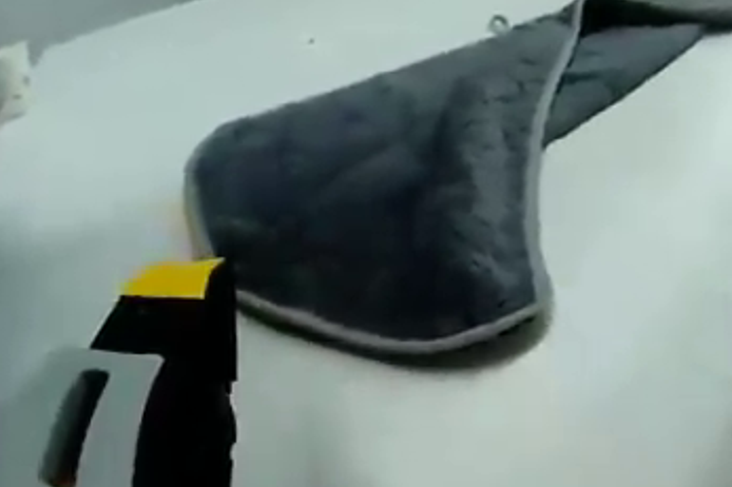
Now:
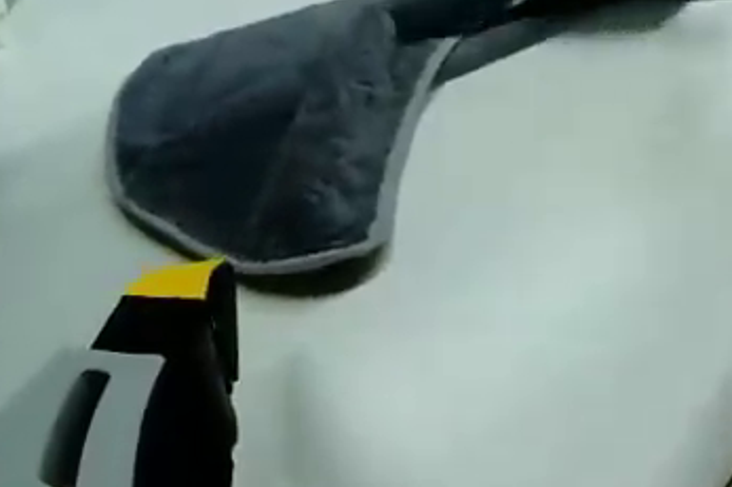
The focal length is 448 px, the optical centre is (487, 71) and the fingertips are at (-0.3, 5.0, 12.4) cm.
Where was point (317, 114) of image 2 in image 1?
[450, 184]
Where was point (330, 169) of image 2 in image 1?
[481, 238]
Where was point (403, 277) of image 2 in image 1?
[575, 333]
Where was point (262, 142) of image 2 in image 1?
[386, 216]
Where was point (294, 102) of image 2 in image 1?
[416, 173]
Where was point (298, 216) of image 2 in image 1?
[469, 289]
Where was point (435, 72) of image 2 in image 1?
[542, 133]
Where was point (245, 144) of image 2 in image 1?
[371, 220]
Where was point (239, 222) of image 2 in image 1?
[390, 302]
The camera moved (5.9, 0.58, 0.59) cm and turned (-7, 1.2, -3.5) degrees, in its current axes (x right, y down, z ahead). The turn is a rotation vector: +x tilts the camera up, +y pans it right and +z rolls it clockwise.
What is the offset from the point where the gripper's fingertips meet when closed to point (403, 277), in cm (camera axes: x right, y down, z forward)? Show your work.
Match in image 1: (575, 333)
Lens distortion: too large to triangulate
Estimated depth ≈ 16.0 cm
Right of the camera ≈ -3.3 cm
Down from the camera ≈ 8.1 cm
From the fingertips = (right, down, depth) − fingertips = (-3.3, 8.1, 16.0) − (-0.3, 5.0, 12.4) = (-3.0, 3.1, 3.6) cm
Between the fingers? no
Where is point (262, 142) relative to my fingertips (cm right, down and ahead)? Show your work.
Match in image 1: (386, 216)
Lens distortion: too large to triangulate
Estimated depth ≈ 19.9 cm
Right of the camera ≈ -11.1 cm
Down from the camera ≈ 3.5 cm
From the fingertips = (right, down, depth) − fingertips = (-11.1, 3.5, 19.9) − (-0.3, 5.0, 12.4) = (-10.8, -1.5, 7.5) cm
Between the fingers? no
